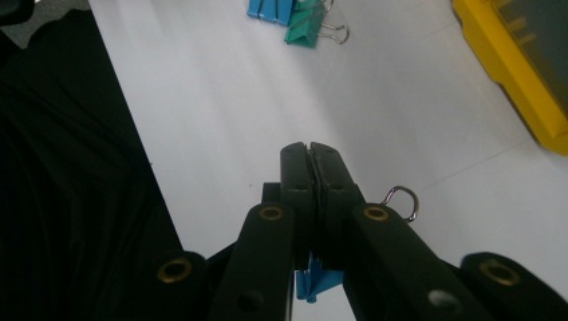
**Question:** Locate a blue binder clip with one point. If something is missing from the image, reply 'not visible'.
**Answer:** 315,277

